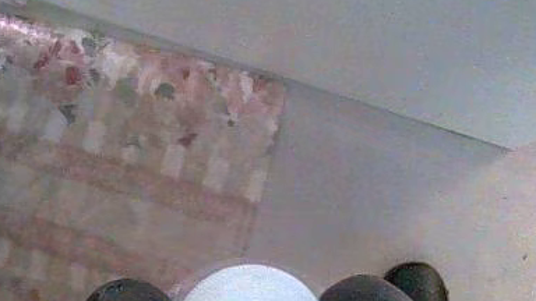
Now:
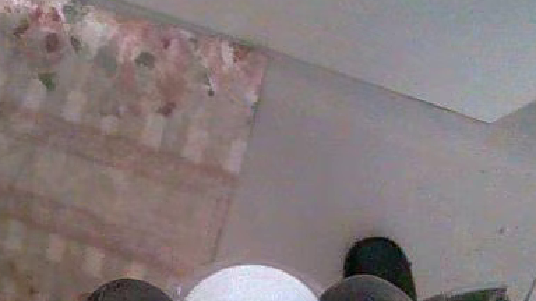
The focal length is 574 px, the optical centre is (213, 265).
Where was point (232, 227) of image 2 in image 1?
[254, 255]
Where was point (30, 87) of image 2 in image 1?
[50, 119]
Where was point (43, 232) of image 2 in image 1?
[66, 261]
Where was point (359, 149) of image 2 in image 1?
[380, 177]
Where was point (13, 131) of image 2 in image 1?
[34, 162]
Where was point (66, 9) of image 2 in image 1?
[85, 41]
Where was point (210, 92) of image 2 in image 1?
[229, 122]
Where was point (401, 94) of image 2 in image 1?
[421, 121]
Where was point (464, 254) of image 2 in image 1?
[487, 280]
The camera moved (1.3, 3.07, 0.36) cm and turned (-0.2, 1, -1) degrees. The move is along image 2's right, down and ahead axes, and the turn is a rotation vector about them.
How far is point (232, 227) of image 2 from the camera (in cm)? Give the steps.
In image 1: (254, 255)
Lens distortion: small
With the camera's turn undone = (254, 255) rotated by (0.2, -1, 1) degrees = (244, 254)
Parallax in y = 254 − 227 = 27 px
Pixels from centre = 254 − 265 = -11 px
Depth = (focal length × move down − pixels from centre × move ahead) / parallax = (574 × 3.07 − (-11) × 0.36) / 27 = (1762.18 − (-3.96)) / 27 = 1766.14 / 27 = 65.4 cm
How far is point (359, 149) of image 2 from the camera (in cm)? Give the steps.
In image 1: (380, 177)
Lens distortion: small
With the camera's turn undone = (380, 177) rotated by (0.2, -1, 1) degrees = (371, 178)
Parallax in y = 178 − 149 = 29 px
Pixels from centre = 178 − 265 = -87 px
Depth = (focal length × move down − pixels from centre × move ahead) / parallax = (574 × 3.07 − (-87) × 0.36) / 29 = (1762.18 − (-31.32)) / 29 = 1793.5 / 29 = 61.8 cm
